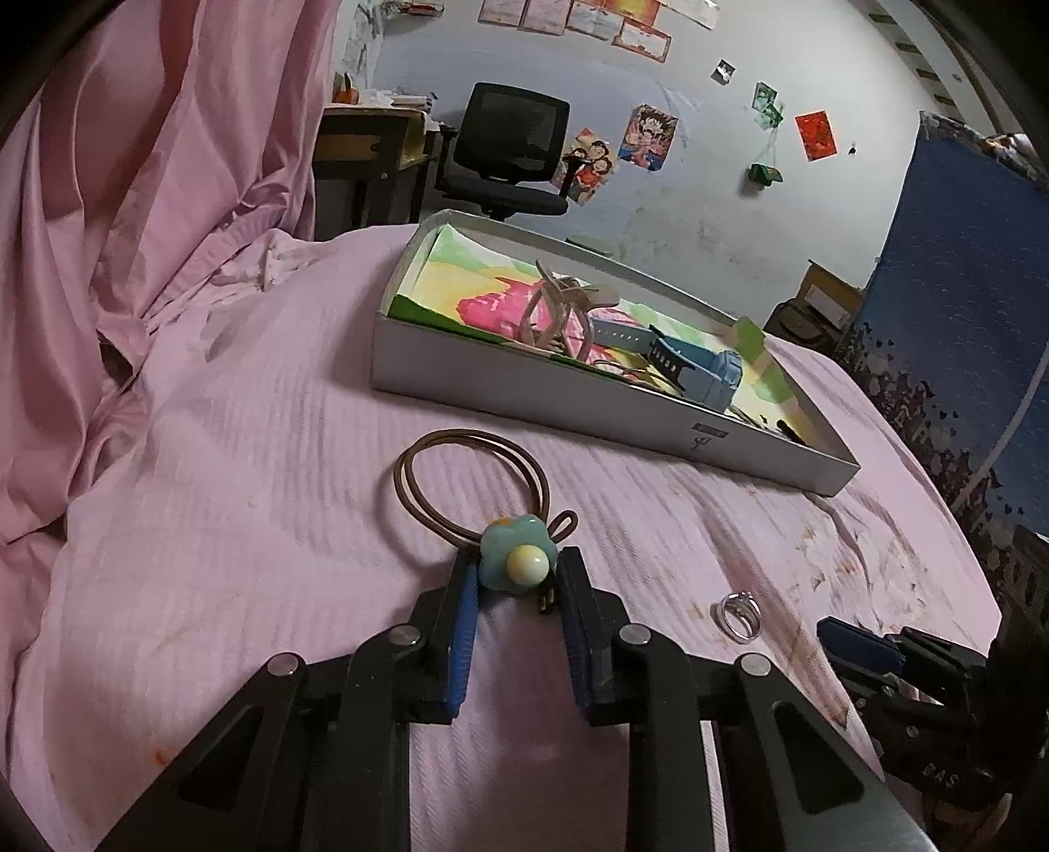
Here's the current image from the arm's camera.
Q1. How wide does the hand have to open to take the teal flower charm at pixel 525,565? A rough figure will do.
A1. Roughly 21 mm.

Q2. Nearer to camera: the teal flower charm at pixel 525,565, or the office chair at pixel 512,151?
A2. I'd say the teal flower charm.

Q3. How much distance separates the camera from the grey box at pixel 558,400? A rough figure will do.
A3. It's 170 mm away.

